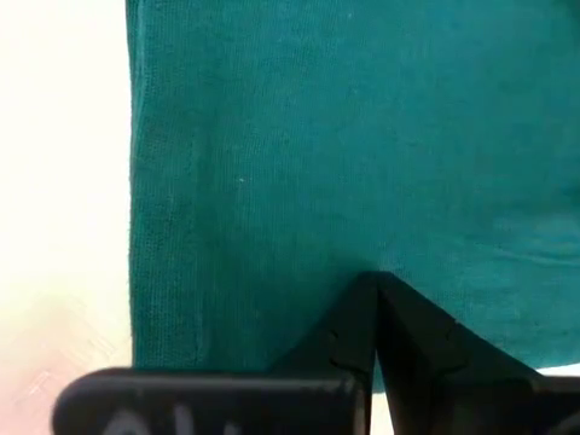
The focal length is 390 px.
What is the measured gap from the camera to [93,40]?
0.098 m

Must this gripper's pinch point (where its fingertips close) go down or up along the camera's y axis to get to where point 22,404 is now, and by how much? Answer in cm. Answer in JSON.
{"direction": "down", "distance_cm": 2.1}

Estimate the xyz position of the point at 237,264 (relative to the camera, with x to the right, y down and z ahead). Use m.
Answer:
(-0.014, 0.012, 0.105)

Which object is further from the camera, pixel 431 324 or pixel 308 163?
pixel 308 163

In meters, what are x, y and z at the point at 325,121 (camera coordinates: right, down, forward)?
(0.010, -0.027, 0.109)

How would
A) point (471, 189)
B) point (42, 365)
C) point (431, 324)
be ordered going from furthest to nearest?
point (471, 189)
point (42, 365)
point (431, 324)

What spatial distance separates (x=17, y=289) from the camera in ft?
0.299

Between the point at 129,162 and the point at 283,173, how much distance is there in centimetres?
3.8

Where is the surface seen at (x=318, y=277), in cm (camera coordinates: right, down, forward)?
(0.8, 1.7, 10.8)

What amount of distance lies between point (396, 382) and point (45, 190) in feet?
0.287

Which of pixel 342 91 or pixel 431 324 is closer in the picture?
pixel 431 324

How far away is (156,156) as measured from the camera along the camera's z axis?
10.0 cm

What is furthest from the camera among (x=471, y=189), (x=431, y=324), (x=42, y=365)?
(x=471, y=189)

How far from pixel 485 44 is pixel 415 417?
0.110 m

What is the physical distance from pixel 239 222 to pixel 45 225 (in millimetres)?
44

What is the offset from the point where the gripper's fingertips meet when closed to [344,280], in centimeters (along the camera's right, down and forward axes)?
(-0.4, -0.2, 0.0)

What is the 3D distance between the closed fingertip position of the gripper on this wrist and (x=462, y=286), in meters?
0.032

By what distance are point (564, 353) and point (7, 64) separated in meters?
0.173

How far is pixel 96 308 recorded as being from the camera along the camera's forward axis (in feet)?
0.311

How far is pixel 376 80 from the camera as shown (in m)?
0.111

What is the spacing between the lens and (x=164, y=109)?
101mm

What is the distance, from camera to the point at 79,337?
94 millimetres

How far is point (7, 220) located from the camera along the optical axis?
92 millimetres

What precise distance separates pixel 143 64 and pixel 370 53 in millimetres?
61

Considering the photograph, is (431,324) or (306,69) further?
(306,69)

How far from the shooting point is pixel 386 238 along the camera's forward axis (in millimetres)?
111

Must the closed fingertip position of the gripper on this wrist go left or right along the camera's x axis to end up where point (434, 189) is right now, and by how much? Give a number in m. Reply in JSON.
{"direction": "right", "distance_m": 0.023}
